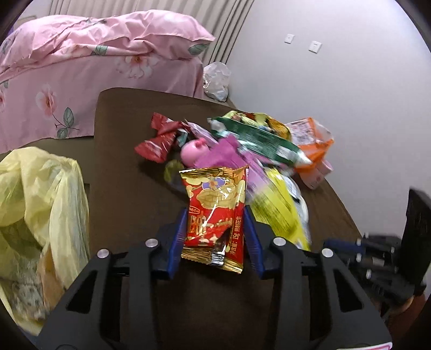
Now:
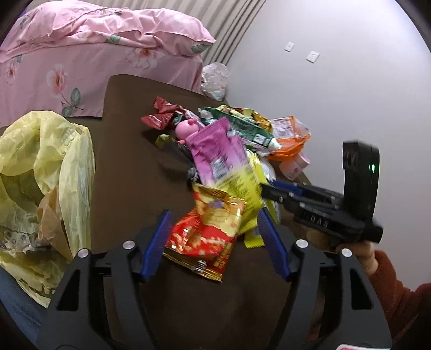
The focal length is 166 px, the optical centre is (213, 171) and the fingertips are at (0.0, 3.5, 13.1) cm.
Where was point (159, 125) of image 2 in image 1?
[159, 153]
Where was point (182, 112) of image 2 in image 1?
[187, 130]
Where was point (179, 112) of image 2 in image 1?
[183, 131]
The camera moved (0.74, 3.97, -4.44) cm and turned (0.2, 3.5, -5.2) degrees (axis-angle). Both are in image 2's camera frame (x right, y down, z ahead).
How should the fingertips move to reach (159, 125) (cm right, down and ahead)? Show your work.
Match in image 1: (159, 153)
Lens distortion: too large to triangulate
Depth by eye ≈ 21.2 cm
Right of the camera ≈ -7.3 cm
Down from the camera ≈ -6.4 cm
Offset = (right, down, depth) - fingertips = (-7.3, -6.4, 21.2) - (0.0, 3.5, 13.1) = (-7.3, -9.9, 8.1) cm
Between the fingers? no
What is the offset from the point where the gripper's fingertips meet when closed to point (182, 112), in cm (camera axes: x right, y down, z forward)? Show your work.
Match in image 1: (187, 130)
Lens distortion: too large to triangulate
Depth by eye ≈ 26.5 cm
Right of the camera ≈ -5.2 cm
Down from the camera ≈ -10.1 cm
Offset = (right, down, depth) - fingertips = (-5.2, -10.1, 26.5) - (0.0, 3.5, 13.1) = (-5.2, -13.6, 13.4) cm
Between the fingers? no
